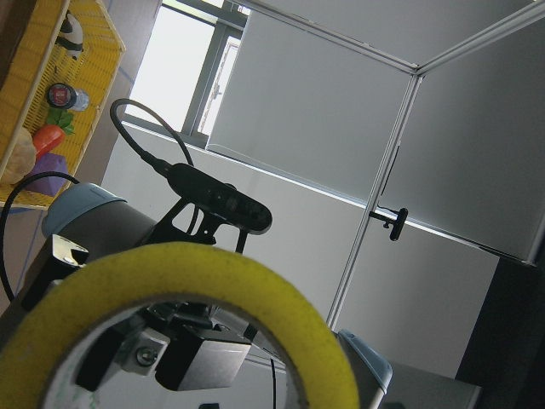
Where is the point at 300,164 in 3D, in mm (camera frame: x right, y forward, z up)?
(185, 2650, 283)

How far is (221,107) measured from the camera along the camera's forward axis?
2.561 metres

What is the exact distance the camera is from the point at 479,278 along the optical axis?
2.778 m

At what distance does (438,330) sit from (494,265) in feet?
1.986

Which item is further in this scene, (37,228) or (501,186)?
(501,186)

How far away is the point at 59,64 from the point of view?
757 millimetres

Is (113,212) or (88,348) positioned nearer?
(88,348)

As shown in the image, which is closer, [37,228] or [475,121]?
[37,228]

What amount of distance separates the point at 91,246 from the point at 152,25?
3.629ft

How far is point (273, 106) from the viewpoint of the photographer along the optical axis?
102.16 inches

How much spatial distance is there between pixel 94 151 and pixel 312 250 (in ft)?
5.469

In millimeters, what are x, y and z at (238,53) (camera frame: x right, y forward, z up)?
(-222, 2541, 983)

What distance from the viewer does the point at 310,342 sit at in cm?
10.9

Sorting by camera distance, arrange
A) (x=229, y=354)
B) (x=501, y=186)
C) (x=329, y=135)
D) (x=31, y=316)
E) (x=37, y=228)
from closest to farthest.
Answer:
1. (x=31, y=316)
2. (x=229, y=354)
3. (x=37, y=228)
4. (x=329, y=135)
5. (x=501, y=186)

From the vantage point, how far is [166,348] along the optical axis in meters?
0.184

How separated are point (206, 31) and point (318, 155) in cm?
114.1

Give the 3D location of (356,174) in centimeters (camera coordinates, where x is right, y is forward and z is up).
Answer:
(57.3, 270.4, 21.9)

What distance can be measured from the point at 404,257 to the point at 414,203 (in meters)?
0.397

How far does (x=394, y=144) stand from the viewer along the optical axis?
138.4 cm

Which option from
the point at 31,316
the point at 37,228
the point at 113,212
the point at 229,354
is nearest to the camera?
the point at 31,316

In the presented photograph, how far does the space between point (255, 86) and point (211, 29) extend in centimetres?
54.2

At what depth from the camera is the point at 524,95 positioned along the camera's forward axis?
9.236 feet

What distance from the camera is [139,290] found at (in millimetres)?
105
